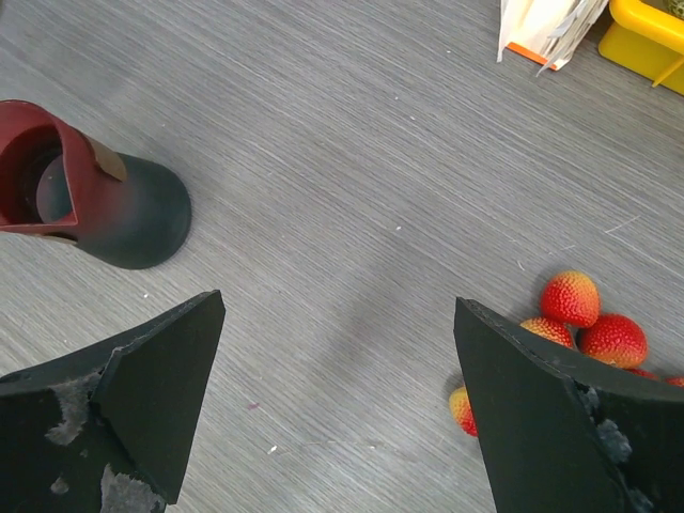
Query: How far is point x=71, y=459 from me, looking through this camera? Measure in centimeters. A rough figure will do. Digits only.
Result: 7
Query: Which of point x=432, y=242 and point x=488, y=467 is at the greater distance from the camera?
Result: point x=432, y=242
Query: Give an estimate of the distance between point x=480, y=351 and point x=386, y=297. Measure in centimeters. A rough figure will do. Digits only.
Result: 20
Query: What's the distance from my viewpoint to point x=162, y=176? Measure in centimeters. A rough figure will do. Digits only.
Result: 33
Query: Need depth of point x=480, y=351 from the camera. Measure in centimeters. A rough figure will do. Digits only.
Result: 12
